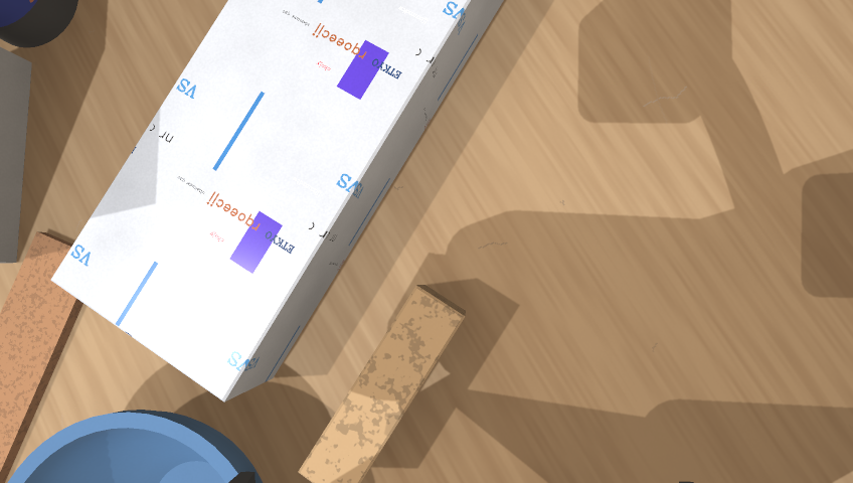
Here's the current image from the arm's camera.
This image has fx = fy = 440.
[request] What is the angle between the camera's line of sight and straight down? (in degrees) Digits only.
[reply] 8
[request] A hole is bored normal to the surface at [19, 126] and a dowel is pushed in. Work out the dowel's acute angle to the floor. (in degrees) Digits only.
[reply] 0
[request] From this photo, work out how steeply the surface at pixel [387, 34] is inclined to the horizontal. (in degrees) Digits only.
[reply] 0
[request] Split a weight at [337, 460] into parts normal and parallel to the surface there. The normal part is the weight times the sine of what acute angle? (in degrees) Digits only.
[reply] 90
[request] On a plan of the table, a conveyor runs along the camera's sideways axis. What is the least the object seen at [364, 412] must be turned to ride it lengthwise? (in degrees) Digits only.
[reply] 57
